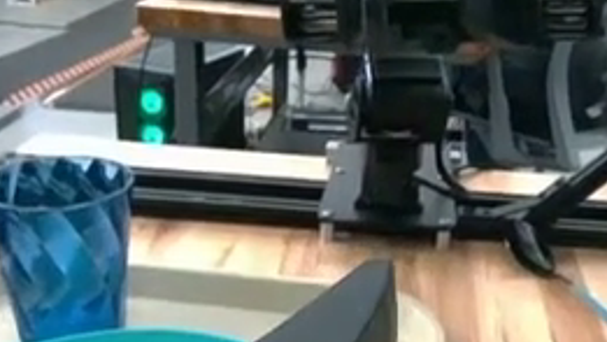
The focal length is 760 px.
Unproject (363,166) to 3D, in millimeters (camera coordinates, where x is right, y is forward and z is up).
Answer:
(65, 783, 5)

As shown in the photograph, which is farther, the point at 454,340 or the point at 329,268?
the point at 329,268

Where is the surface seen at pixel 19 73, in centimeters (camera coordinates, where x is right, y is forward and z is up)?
(-130.7, 395.9, 46.6)

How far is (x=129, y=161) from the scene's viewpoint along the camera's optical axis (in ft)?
2.692

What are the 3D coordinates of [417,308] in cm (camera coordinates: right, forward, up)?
(8.9, 58.0, -10.6)

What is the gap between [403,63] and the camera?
0.651 m

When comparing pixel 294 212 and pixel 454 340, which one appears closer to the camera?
pixel 454 340

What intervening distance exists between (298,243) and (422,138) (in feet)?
0.479

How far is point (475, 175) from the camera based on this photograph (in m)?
0.775

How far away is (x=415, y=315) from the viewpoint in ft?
1.868

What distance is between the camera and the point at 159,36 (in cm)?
175.4

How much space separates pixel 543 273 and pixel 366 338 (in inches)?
23.65

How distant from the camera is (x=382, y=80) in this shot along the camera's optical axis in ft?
2.163

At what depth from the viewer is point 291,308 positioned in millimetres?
602

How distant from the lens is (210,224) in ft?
2.401

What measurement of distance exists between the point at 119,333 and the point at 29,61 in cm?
384.9

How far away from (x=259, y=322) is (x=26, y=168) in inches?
7.79

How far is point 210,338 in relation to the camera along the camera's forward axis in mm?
527

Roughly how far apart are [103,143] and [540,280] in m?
0.503

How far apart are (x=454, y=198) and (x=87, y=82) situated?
3.421 meters
